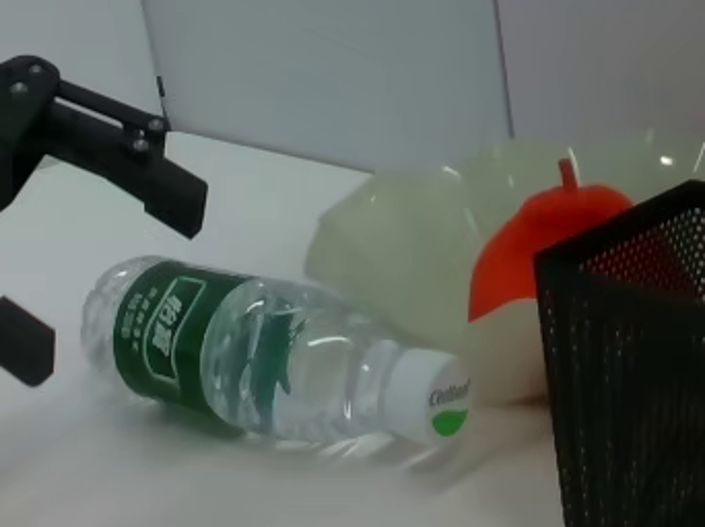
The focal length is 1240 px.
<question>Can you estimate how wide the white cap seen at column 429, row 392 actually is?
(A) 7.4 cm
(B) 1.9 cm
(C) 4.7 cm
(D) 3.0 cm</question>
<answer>D</answer>
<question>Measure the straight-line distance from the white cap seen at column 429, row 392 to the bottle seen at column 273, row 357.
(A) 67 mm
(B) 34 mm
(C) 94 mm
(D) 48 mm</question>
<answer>A</answer>
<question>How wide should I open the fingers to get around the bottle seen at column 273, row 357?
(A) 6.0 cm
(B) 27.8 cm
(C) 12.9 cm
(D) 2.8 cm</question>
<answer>A</answer>
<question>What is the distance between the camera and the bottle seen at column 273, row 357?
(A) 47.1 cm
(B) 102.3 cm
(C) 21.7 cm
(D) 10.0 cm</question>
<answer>A</answer>
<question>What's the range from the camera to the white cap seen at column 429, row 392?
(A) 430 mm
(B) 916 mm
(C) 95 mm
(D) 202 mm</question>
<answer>A</answer>
